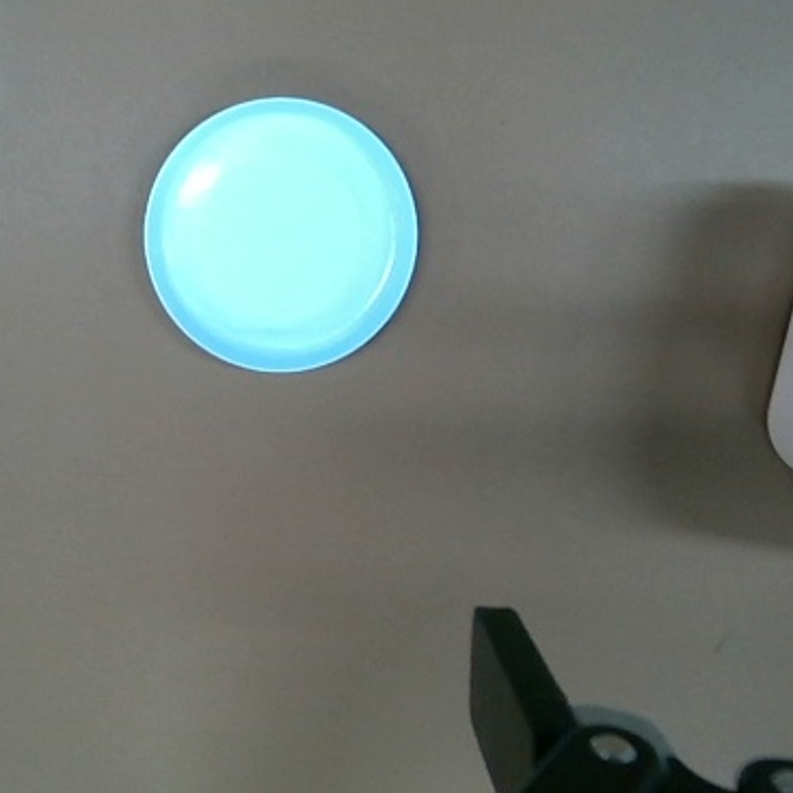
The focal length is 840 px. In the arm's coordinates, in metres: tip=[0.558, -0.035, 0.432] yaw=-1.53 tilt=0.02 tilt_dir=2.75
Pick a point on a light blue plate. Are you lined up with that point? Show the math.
Light blue plate: at (281, 221)
Spot straight below the gripper: (267, 363)
Offset right in the picture: about 0.011 m
Offset up in the picture: about 0.099 m
Picture right, in the arm's axes = (cos(yaw), sin(yaw)) = (cos(-1.53), sin(-1.53)) = (0.041, -0.999)
Picture up, in the arm's axes = (-sin(yaw), cos(yaw)) = (0.999, 0.041)
Move = offset right * picture right + offset up * picture up = 0.011 * (0.041, -0.999) + 0.099 * (0.999, 0.041) = (0.099, -0.007) m
Target = tip + move = (0.558, -0.035) + (0.099, -0.007) = (0.657, -0.042) m
Length of the move = sqrt(0.099^2 + (-0.007)^2) = 0.099 m
Lined up (within 0.02 m)? 0.099 >= 0.02, so no
